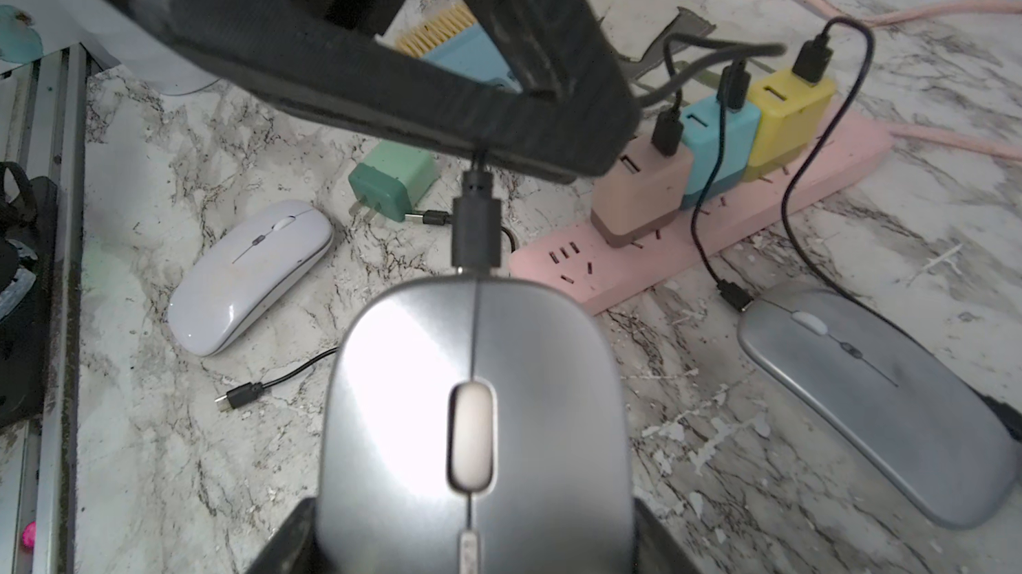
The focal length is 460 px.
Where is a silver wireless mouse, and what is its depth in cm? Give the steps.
Pixel: (472, 522)
Edges: (320, 479), (629, 476)
Span in the image = √((629 − 320)² + (479 − 476)²) = 309 px
True span ≈ 5.0 cm
Distance from the camera = focal length × true span / span in the image = 460 × 5.0 / 309 = 7.4 cm
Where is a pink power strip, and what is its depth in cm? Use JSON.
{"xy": [596, 273], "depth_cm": 24.3}
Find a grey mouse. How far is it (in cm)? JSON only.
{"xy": [917, 421], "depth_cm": 19.3}
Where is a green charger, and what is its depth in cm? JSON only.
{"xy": [389, 195], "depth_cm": 29.4}
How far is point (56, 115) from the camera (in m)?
0.431
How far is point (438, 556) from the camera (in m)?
0.070
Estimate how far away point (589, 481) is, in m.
0.074
